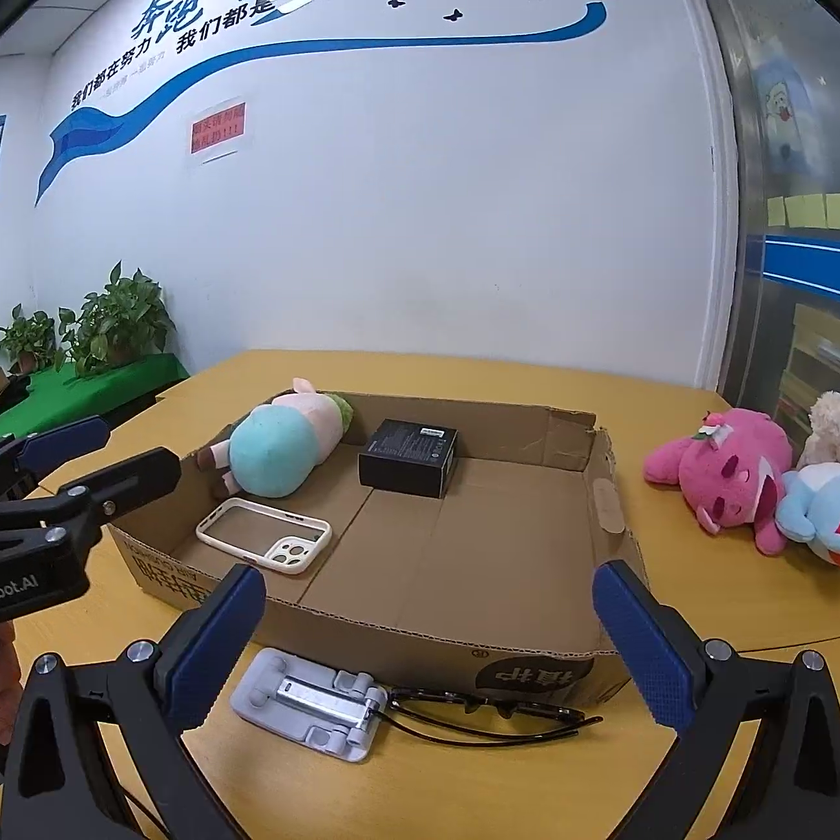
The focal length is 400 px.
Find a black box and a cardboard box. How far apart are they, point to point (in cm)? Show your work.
Black box: at (406, 456), depth ≈ 43.8 cm
Cardboard box: at (467, 590), depth ≈ 32.3 cm
Gap in the image plane ≈ 12.6 cm
Depth gap = 43.8 - 32.3 = 11.5 cm
Straight-line distance = sqrt(gap in the image plane^2 + depth gap^2) = sqrt(12.6^2 + 11.5^2) = 17.1 cm
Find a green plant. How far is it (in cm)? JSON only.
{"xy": [119, 322], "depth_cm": 92.3}
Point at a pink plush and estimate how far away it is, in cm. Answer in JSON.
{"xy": [729, 473], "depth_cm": 34.2}
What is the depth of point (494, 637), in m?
0.279
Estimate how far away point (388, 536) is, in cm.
38.6
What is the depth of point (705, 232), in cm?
66.4
